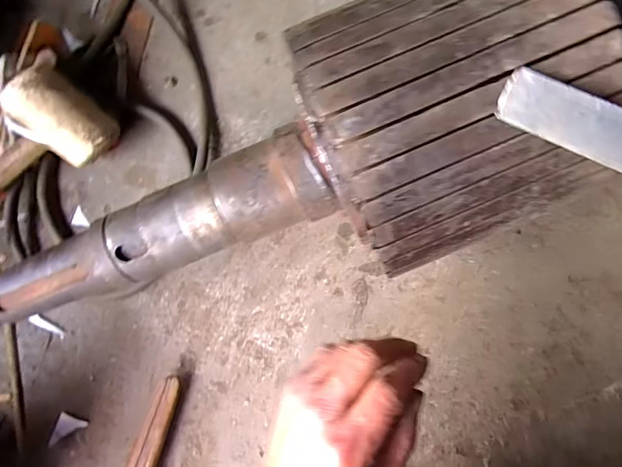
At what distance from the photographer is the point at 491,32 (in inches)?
10.78

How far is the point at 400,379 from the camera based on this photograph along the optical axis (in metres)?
0.28

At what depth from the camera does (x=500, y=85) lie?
0.27 metres

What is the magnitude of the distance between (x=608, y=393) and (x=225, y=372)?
43.4 centimetres

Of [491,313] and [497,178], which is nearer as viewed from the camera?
[497,178]

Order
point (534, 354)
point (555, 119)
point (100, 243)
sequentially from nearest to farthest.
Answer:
point (555, 119) < point (100, 243) < point (534, 354)

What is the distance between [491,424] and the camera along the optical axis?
0.50m

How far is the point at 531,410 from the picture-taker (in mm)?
490

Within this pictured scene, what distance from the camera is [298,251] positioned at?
535 millimetres

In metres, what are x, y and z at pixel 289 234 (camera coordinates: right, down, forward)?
(-0.024, 0.000, 0.537)

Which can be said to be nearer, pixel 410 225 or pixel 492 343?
pixel 410 225

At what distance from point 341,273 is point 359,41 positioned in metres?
0.29

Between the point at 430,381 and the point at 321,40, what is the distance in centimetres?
39.0

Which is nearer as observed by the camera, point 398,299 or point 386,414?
point 386,414

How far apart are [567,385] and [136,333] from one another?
0.50m

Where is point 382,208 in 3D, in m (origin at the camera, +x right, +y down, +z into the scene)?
(0.050, -0.018, 0.301)

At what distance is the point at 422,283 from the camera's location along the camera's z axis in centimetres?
51.2

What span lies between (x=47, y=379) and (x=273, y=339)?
26.9 cm

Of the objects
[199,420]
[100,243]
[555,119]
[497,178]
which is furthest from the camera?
[199,420]

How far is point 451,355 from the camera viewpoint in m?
0.51

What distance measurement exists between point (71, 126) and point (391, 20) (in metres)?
0.38

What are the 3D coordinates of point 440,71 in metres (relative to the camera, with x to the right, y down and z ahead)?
(0.087, -0.108, 0.277)

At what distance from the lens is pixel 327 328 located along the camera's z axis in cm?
52.6
